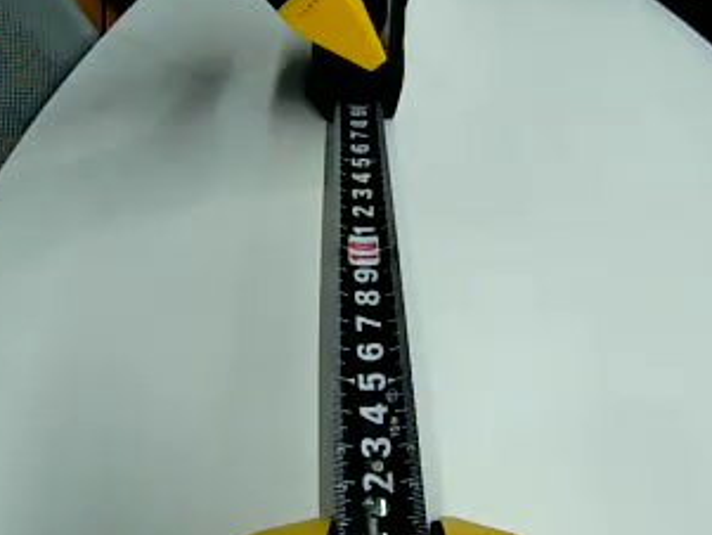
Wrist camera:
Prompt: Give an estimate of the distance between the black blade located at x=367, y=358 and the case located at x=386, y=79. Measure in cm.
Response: Roughly 14.4 centimeters.

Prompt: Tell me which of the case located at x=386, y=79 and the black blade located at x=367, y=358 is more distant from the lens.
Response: The case is the farther one.

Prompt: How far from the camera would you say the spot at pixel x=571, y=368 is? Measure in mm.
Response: It's about 159 millimeters away.

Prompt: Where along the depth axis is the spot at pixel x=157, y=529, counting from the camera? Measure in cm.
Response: Roughly 12.6 centimeters from the viewpoint.

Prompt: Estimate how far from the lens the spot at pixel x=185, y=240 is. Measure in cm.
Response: Depth: 19.7 centimeters.

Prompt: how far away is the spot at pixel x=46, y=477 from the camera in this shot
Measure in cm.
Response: Roughly 13.3 centimeters from the viewpoint.

